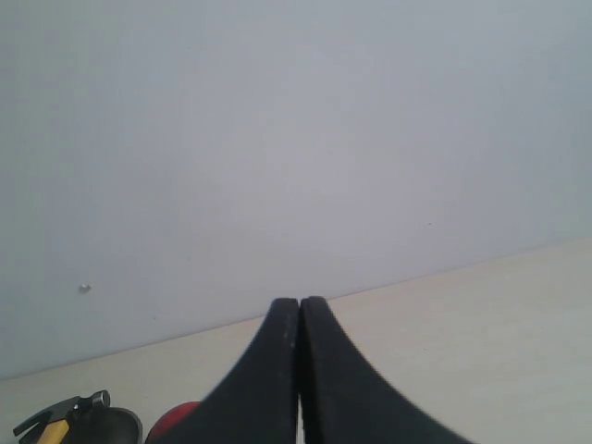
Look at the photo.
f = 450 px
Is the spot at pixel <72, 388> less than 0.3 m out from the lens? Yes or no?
No.

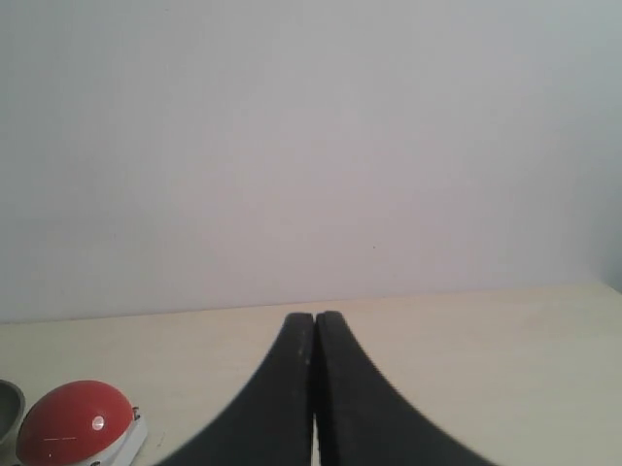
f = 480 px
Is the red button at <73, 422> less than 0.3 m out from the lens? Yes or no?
No.

